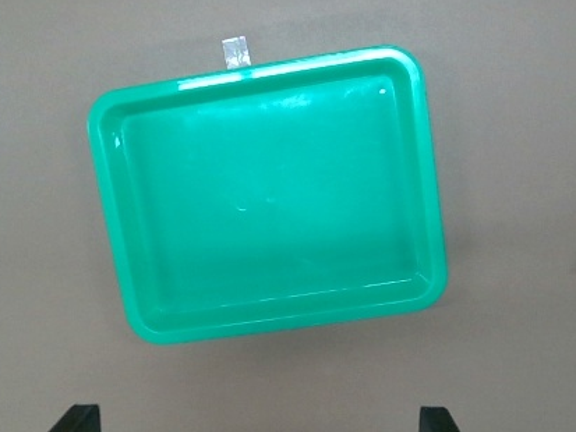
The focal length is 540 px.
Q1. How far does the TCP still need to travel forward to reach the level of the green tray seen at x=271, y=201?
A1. Approximately 16.0 in

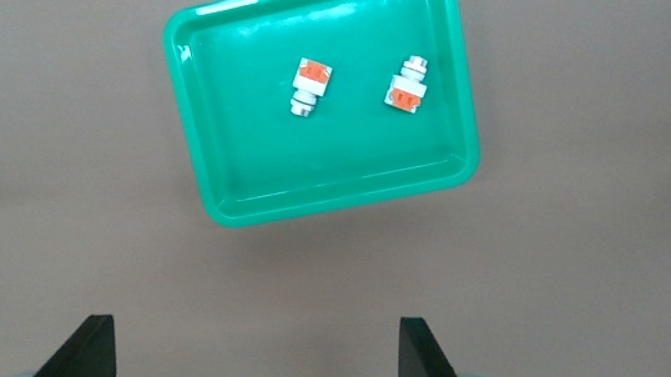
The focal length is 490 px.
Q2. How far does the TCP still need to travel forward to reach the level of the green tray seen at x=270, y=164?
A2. Approximately 17.4 in

